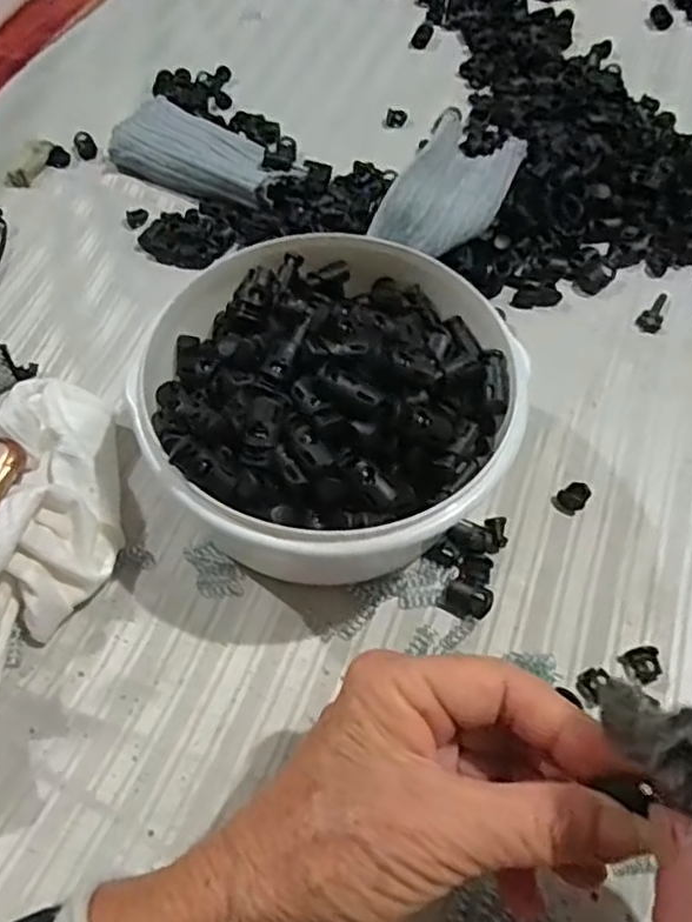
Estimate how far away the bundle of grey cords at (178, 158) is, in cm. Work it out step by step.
Opposite edges: (116, 125), (265, 182)
True size ≈ 10.5 cm
Apparent size = sqrt((265 - 116)^2 + (182 - 125)^2) = 160 px
Focal length ≈ 690 px
Depth = focal length * true size / apparent size = 690 * 10.5 / 160 = 45.3 cm
